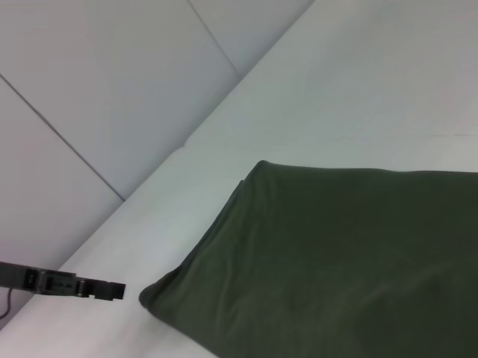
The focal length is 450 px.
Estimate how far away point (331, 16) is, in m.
0.966
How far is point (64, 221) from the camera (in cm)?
84.8
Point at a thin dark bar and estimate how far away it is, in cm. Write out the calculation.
Pixel: (75, 286)
Endpoints: (59, 295), (63, 272)
Apparent span = √((63 − 59)² + (295 − 272)²) = 23 px
True span ≈ 2.3 cm
Depth = focal length × true span ÷ apparent span = 450 × 2.3 ÷ 23 = 45.0 cm
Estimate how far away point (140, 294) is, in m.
0.571
